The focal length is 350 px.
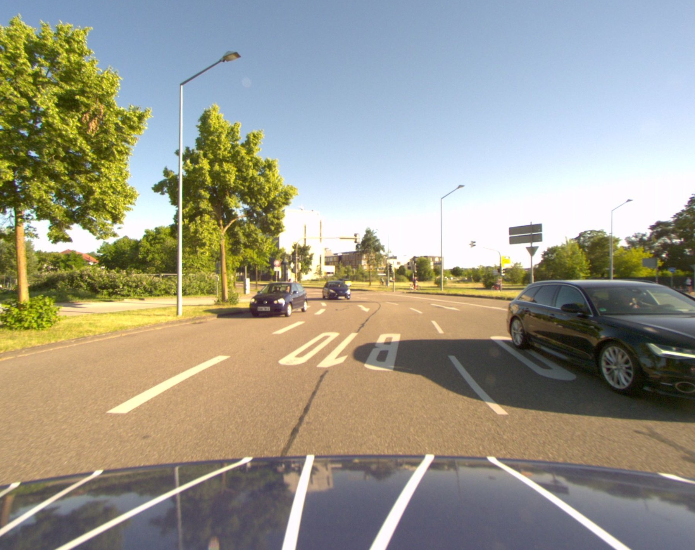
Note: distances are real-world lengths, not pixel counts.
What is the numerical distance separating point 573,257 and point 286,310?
50.7 m

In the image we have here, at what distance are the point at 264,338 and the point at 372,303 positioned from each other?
594 inches

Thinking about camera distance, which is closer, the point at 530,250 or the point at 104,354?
the point at 104,354

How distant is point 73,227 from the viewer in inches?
384

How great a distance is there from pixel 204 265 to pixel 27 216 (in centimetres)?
2765

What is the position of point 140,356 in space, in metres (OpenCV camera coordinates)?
(-4.61, 1.80, 7.34)

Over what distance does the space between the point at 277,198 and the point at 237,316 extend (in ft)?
27.0

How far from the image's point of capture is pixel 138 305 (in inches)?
728

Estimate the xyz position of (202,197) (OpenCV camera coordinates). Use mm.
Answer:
(-6871, -3642, 15981)

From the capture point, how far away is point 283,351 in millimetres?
8054

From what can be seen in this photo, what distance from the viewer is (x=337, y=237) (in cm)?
3304

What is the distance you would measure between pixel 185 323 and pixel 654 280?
316 feet

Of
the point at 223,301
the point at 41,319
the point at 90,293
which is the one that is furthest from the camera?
the point at 90,293

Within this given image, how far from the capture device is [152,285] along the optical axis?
26476 mm

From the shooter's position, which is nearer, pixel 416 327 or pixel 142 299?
pixel 416 327

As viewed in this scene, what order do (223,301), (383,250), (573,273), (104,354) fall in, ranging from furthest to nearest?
(383,250) > (573,273) > (223,301) > (104,354)

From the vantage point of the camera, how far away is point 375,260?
6738 cm

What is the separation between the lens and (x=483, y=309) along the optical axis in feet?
61.9

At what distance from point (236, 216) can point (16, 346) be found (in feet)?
50.0

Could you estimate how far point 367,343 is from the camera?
913 centimetres

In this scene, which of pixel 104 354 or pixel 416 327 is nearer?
pixel 104 354

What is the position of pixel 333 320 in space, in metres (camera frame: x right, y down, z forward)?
(-0.61, 1.83, 14.29)

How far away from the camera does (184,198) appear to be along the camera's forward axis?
16355mm
